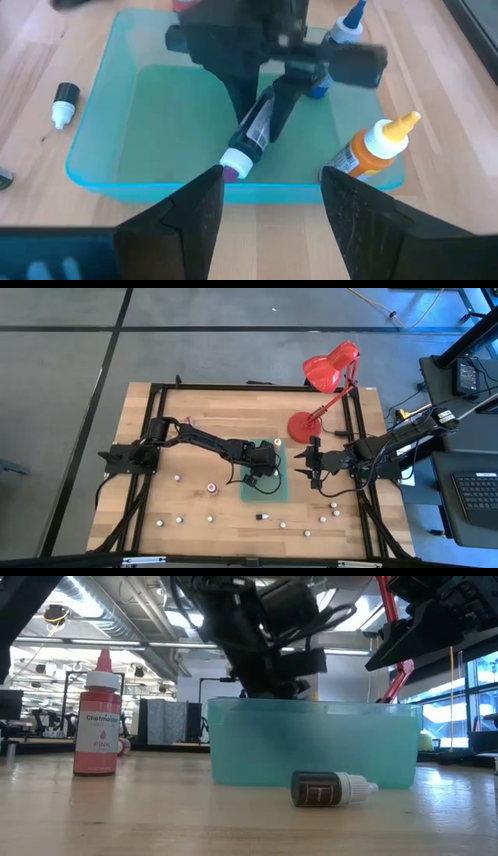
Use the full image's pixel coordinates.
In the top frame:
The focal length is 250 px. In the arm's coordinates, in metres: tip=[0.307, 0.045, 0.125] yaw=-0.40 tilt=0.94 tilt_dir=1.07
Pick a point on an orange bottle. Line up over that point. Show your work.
Orange bottle: pixel (373, 152)
Going straight down, the gripper lands at: (239, 243)
Error right in the image ≈ 0.090 m
Error up in the image ≈ 0.051 m
Image right, in the arm's axes = (cos(yaw), sin(yaw)) = (cos(-0.40), sin(-0.40)) = (0.921, -0.389)
Image up, in the arm's axes = (-sin(yaw), cos(yaw)) = (0.389, 0.921)
Move = error right × image right + error up × image up = 0.090 × (0.921, -0.389) + 0.051 × (0.389, 0.921) = (0.103, 0.012) m
New position = tip + move = (0.307, 0.045) + (0.103, 0.012) = (0.410, 0.057) m
Length of the move = √(0.103² + 0.012²) = 0.104 m
Lined up to begin with (within 0.02 m)? 0.104 ≥ 0.02, so no
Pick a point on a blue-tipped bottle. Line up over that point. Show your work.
Blue-tipped bottle: pixel (336, 35)
Going straight down, the gripper lands at: (239, 243)
Error right in the image ≈ 0.081 m
Error up in the image ≈ 0.178 m
Image right, in the arm's axes = (cos(yaw), sin(yaw)) = (cos(-0.40), sin(-0.40)) = (0.921, -0.389)
Image up, in the arm's axes = (-sin(yaw), cos(yaw)) = (0.389, 0.921)
Move = error right × image right + error up × image up = 0.081 × (0.921, -0.389) + 0.178 × (0.389, 0.921) = (0.144, 0.132) m
New position = tip + move = (0.307, 0.045) + (0.144, 0.132) = (0.451, 0.177) m
Length of the move = √(0.144² + 0.132²) = 0.195 m
Lined up to begin with (within 0.02 m)? 0.195 ≥ 0.02, so no
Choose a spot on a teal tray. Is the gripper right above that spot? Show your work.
Teal tray: pixel (93, 166)
Going straight down, the gripper lands at: (239, 243)
Error right in the image ≈ -0.128 m
Error up in the image ≈ 0.051 m
Image right, in the arm's axes = (cos(yaw), sin(yaw)) = (cos(-0.40), sin(-0.40)) = (0.921, -0.389)
Image up, in the arm's axes = (-sin(yaw), cos(yaw)) = (0.389, 0.921)
Move = error right × image right + error up × image up = -0.128 × (0.921, -0.389) + 0.051 × (0.389, 0.921) = (-0.098, 0.097) m
New position = tip + move = (0.307, 0.045) + (-0.098, 0.097) = (0.209, 0.142) m
Length of the move = √((-0.098)² + 0.097²) = 0.138 m
Lined up (within 0.02 m)? 0.138 ≥ 0.02, so no
